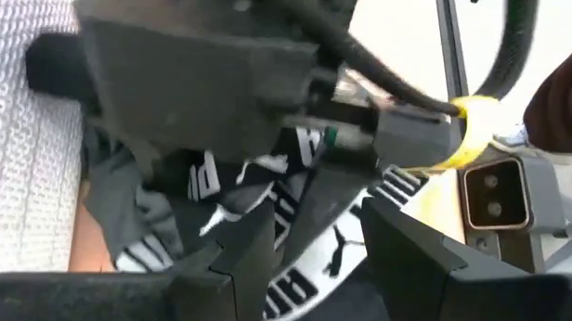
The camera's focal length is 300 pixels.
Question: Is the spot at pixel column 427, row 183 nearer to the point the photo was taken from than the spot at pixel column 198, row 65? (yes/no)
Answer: no

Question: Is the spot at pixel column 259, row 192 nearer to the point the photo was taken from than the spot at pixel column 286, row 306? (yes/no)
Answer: no

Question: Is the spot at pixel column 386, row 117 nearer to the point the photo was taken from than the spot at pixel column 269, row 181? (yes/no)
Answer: yes

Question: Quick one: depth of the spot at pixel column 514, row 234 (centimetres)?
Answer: around 18.0 cm

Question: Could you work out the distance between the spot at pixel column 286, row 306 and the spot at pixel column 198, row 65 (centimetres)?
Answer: around 13.9 cm

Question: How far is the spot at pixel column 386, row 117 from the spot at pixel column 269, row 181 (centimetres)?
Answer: around 9.8 cm

